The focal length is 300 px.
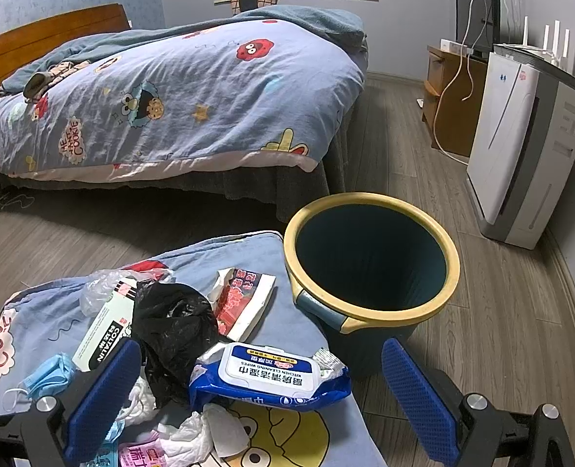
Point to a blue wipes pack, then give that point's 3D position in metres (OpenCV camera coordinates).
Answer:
[270,372], at (-0.014, 0.125, 0.250)

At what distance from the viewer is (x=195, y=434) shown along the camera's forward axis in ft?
0.753

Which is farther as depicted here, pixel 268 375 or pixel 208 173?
pixel 208 173

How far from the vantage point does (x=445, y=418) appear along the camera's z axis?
0.064 meters

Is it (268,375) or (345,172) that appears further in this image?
(345,172)

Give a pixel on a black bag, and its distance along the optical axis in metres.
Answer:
[172, 325], 0.277 metres

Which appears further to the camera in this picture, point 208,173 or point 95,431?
point 208,173

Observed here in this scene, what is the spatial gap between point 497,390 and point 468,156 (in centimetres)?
117.0

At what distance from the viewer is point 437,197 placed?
990 millimetres

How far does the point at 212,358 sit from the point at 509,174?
0.889 meters

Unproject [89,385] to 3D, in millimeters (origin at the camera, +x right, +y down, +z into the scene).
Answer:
(-59, 45, 67)

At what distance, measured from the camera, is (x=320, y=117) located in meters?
0.443

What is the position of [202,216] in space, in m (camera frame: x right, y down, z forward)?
(-0.260, -0.055, 0.895)

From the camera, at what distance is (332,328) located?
1.131ft

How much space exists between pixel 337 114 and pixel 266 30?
0.306 m

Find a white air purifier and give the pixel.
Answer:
[524, 149]

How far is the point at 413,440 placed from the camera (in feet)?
1.342

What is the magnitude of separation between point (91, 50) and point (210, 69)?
100.4 cm

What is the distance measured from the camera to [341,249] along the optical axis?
55.4cm

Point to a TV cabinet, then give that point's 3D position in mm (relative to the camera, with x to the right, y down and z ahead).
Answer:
[450,94], at (749, -643, 1117)

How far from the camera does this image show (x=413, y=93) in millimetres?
2250
